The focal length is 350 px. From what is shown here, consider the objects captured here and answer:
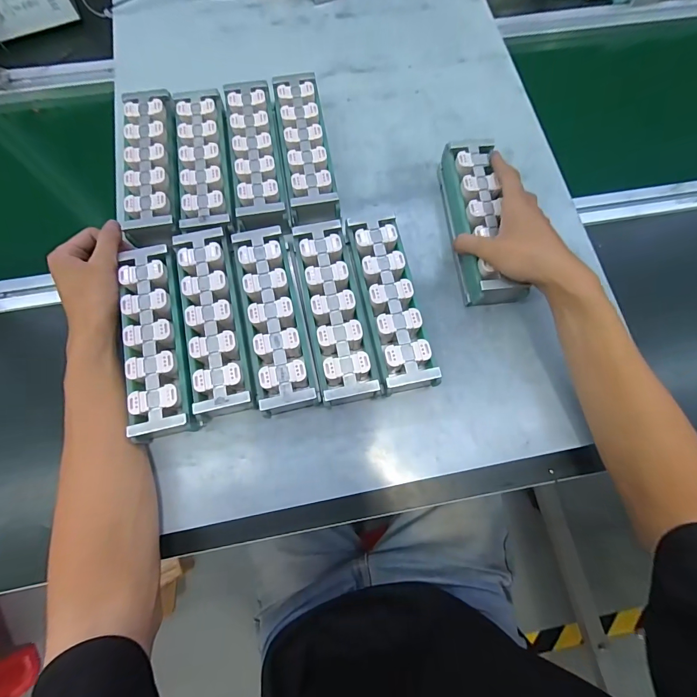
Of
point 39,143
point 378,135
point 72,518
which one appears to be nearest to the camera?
point 72,518

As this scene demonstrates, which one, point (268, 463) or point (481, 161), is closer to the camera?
point (268, 463)

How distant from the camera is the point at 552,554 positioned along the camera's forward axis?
0.953 meters

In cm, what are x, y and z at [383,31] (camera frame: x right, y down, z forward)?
(5.3, -47.8, 53.0)

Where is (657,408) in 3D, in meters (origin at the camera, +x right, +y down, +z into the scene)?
(0.260, 0.050, 0.295)

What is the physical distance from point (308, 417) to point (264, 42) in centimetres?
53.8

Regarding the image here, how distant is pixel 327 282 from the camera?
359 mm

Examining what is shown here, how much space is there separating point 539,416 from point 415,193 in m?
0.299

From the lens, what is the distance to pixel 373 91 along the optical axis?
0.492 meters

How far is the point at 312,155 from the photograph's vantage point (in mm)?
401

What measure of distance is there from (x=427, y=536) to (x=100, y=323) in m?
0.480

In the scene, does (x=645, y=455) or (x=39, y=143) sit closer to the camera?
(x=645, y=455)

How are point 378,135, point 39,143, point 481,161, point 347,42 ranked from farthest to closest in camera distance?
point 39,143 → point 347,42 → point 378,135 → point 481,161

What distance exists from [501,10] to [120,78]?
63.8 centimetres

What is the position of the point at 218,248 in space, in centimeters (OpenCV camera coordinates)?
(-13.6, -10.5, 36.8)

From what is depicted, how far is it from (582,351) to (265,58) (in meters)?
0.558

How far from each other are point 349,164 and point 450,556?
1.782 ft

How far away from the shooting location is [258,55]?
19.62 inches

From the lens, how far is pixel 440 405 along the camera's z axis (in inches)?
14.62

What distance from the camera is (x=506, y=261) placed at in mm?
342

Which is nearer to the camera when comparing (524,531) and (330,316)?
(330,316)

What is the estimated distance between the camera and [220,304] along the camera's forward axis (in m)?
0.348

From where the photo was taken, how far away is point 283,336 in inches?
13.40
